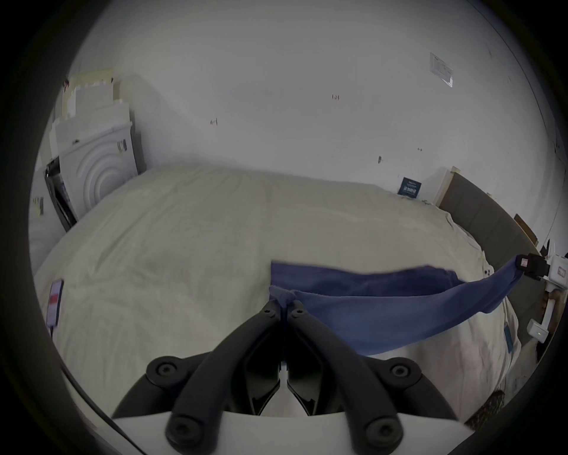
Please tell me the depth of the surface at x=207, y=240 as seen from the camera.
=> 40.3 centimeters.
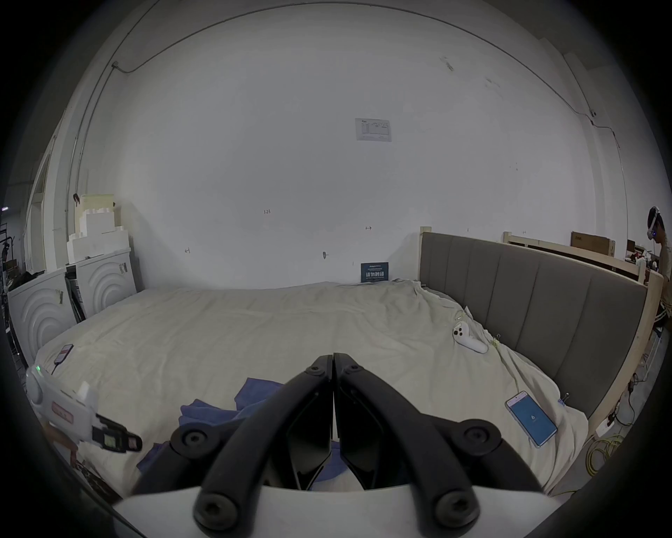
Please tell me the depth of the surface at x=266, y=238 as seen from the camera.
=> 115.5 centimeters.
